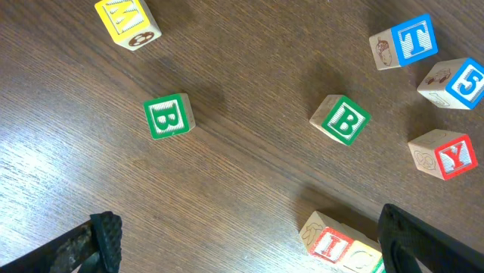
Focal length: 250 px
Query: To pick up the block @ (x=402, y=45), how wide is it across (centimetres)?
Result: 3.0 centimetres
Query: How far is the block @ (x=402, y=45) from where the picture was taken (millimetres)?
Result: 184 millimetres
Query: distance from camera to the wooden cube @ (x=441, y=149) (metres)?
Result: 0.199 metres
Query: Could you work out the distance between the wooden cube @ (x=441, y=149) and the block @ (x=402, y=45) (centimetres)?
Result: 9.1 centimetres
